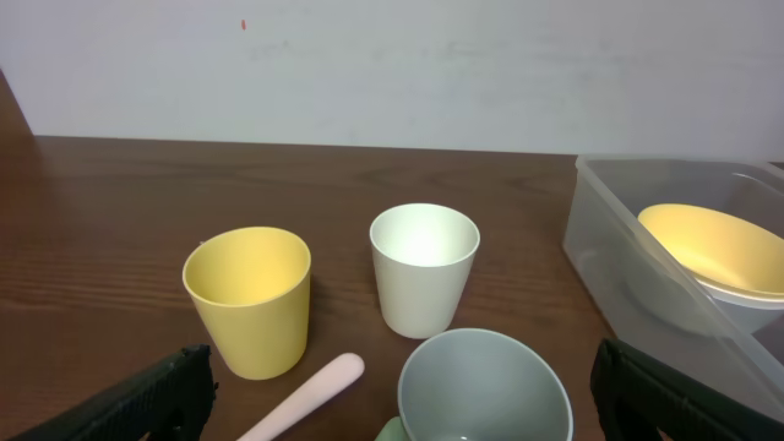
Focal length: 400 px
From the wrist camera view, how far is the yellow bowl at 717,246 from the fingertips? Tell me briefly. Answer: 39.0 centimetres away.
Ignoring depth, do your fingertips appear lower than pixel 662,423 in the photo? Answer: No.
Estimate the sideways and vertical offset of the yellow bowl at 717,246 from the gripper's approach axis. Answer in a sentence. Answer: Shift 29.0 centimetres right and 10.4 centimetres down.
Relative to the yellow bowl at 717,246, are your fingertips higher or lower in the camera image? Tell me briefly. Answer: In the camera image, the fingertips appear lower than the yellow bowl at 717,246.
